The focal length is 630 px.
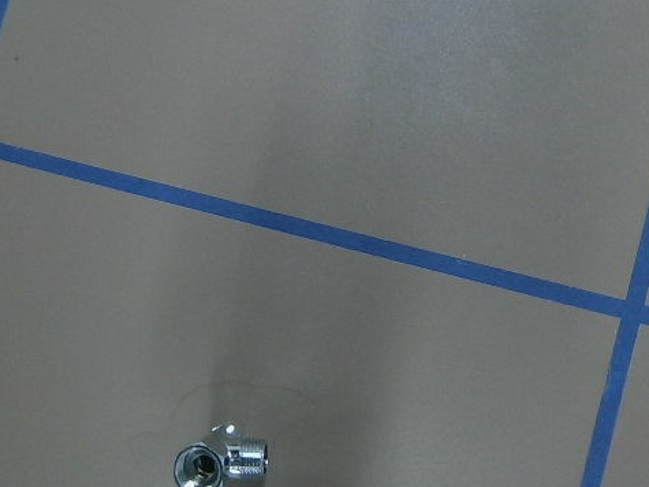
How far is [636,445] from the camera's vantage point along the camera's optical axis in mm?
343

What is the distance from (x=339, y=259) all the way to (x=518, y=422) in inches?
5.21

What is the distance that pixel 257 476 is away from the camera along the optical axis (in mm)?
355

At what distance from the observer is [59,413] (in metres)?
0.364

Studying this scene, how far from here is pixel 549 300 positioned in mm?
351

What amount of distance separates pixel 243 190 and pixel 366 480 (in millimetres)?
177

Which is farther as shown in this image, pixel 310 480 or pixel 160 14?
pixel 160 14

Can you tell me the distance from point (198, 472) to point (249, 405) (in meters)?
0.055

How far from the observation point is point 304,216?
363 mm

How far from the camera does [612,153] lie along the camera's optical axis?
1.161 ft

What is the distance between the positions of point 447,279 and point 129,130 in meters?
0.206

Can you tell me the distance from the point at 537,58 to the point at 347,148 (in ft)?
0.389

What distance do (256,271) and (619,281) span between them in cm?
20.1

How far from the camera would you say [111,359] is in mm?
365

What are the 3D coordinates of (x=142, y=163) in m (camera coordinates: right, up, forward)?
(-0.108, 0.047, 0.371)

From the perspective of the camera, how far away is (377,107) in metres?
0.364

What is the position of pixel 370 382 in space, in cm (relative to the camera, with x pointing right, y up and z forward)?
(2.6, -7.8, 35.4)

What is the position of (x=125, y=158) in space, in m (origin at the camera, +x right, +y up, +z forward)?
(-0.119, 0.051, 0.372)

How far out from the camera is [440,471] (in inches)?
13.72
